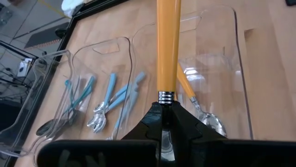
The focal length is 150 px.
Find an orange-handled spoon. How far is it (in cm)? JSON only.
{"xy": [167, 46], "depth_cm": 10.7}
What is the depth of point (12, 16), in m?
4.59
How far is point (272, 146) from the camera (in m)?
0.03
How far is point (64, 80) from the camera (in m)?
0.53
